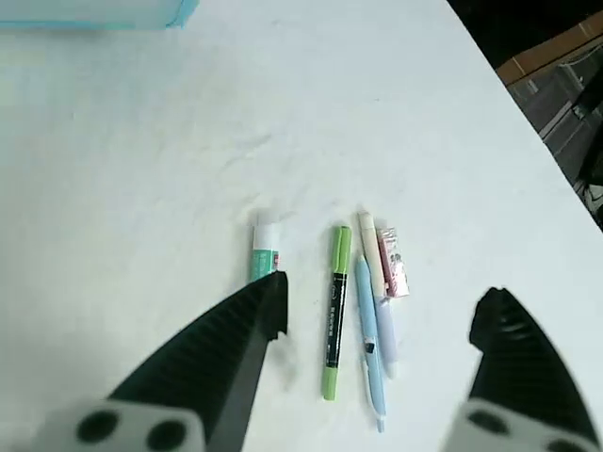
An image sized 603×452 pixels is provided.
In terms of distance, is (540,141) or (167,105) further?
(540,141)

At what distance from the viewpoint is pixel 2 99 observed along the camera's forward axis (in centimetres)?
28.0

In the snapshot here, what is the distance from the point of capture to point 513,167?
0.445 meters

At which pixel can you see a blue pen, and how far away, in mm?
(370, 348), 347 mm

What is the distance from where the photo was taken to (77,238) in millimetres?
283

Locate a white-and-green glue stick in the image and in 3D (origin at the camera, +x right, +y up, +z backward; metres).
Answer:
(264, 251), at (-0.035, -0.019, -0.322)

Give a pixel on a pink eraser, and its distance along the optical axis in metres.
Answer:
(390, 262), 0.356 metres

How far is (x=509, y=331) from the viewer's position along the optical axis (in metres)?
0.108

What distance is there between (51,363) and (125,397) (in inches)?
9.02

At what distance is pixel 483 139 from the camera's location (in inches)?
17.14

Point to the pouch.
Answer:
(95, 10)

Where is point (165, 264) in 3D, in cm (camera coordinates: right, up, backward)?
(-10.3, -2.7, -30.1)

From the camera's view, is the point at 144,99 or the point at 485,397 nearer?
the point at 485,397

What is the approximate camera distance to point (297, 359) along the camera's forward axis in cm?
32.9

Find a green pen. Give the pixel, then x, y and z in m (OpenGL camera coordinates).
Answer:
[334,310], at (0.019, -0.066, -0.335)

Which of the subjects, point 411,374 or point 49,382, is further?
point 411,374

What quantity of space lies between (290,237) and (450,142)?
0.640 ft

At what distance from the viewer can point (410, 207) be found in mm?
388

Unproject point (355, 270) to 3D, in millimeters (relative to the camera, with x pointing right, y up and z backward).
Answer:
(38, -37, -357)

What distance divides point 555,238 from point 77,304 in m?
0.448

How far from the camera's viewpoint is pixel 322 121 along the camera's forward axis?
36.8 centimetres

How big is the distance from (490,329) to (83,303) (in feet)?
0.846
